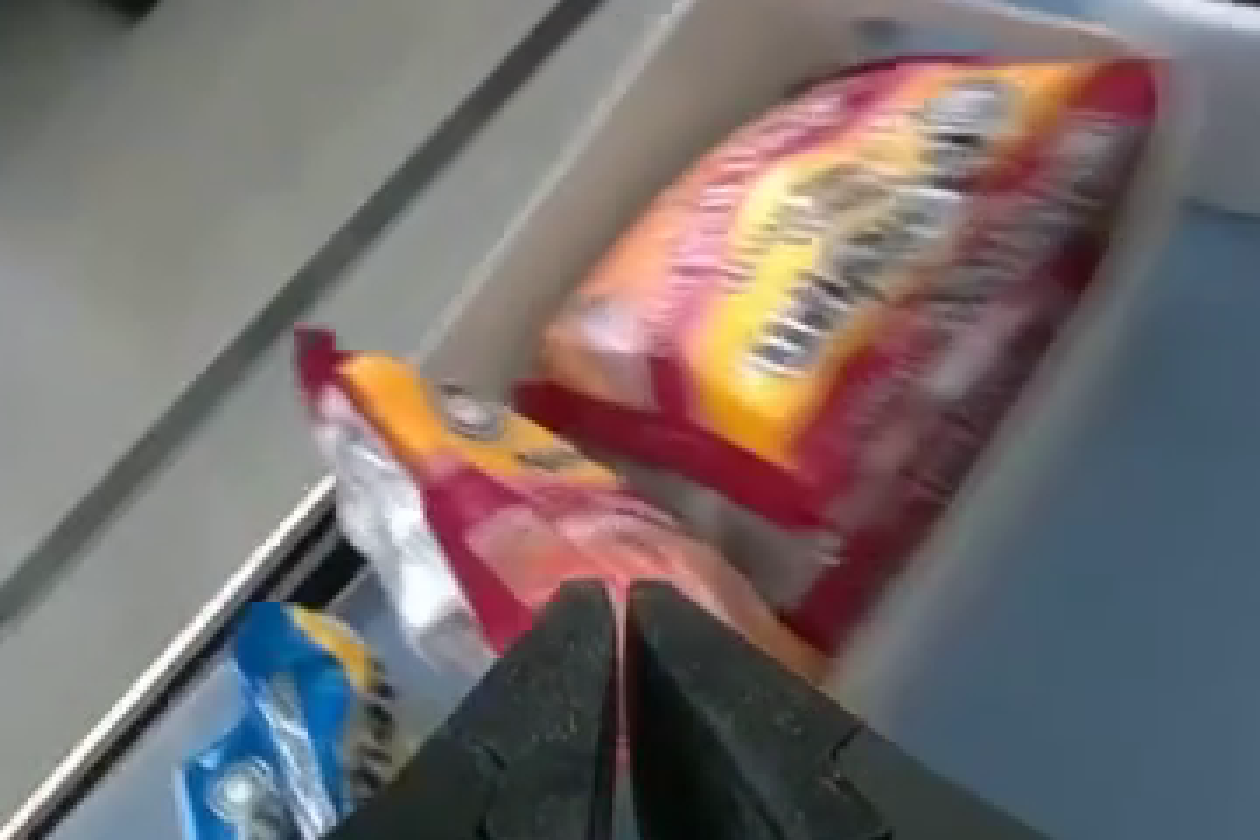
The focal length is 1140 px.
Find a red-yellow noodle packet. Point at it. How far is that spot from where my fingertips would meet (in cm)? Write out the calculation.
Where the fingertips would meet: at (618, 630), depth ≈ 11.0 cm
Red-yellow noodle packet: at (796, 344), depth ≈ 24.2 cm
Forward = object depth − fingertip depth = 24.2 − 11.0 = 13.2 cm
Right of the fingertips ≈ 5.0 cm
Down from the fingertips ≈ -3.8 cm
Straight-line distance = √(forward² + right² + down²) = √(13.2² + 5.0² + (-3.8)²) = 14.6 cm
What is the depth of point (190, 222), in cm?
189.1
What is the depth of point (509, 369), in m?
0.32
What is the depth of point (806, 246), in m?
0.26
